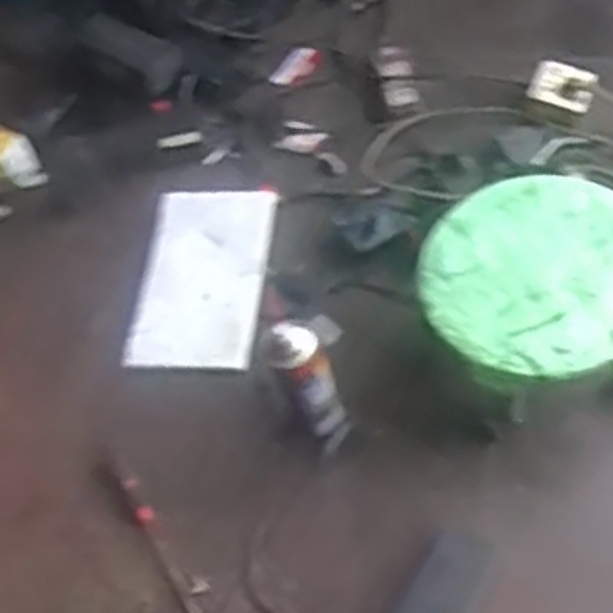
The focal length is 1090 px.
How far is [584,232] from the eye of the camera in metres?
1.360

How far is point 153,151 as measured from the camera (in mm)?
1777

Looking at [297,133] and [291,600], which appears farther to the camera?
[297,133]

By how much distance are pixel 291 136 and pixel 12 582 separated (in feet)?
2.500

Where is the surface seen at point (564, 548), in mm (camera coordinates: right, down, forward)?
(306, 286, 1305)

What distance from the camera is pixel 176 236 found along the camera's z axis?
1.685 meters

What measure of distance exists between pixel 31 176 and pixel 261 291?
0.481m

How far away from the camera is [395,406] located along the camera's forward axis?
1672 mm

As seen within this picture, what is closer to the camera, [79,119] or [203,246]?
[203,246]

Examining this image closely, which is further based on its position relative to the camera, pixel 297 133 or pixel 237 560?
pixel 297 133

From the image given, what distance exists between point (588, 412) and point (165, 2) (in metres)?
1.020

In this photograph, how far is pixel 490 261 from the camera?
139.2 centimetres

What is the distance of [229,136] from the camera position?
178.3 cm

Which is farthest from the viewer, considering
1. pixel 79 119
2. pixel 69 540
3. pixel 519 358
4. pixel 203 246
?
pixel 79 119

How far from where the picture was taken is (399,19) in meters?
1.880

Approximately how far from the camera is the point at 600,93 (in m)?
1.657

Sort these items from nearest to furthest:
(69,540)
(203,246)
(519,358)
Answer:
(519,358), (69,540), (203,246)

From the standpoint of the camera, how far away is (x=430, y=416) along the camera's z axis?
1662 mm

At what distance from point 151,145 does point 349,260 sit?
0.393m

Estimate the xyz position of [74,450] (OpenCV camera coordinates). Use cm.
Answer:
(-31.4, 19.4, 154.9)

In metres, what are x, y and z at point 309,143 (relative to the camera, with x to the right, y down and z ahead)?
(0.006, -0.263, 1.751)

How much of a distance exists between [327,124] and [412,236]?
244 mm

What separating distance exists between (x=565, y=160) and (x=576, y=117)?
0.077m
